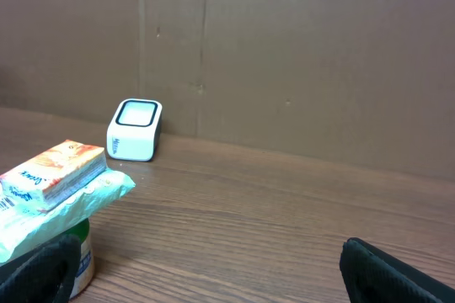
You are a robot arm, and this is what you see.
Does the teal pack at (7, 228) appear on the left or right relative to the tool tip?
Left.
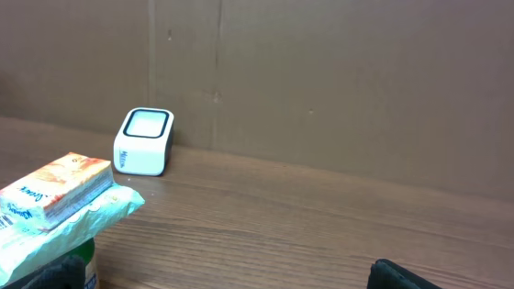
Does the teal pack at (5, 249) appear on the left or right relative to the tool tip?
Left.
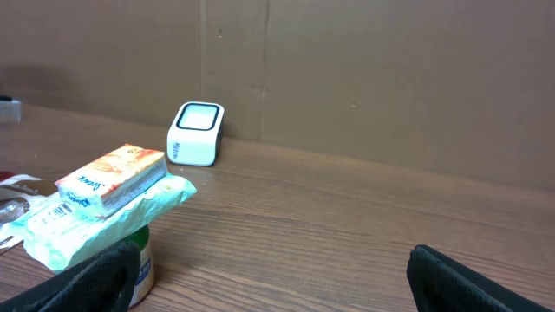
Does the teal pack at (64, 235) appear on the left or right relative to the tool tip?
Left.
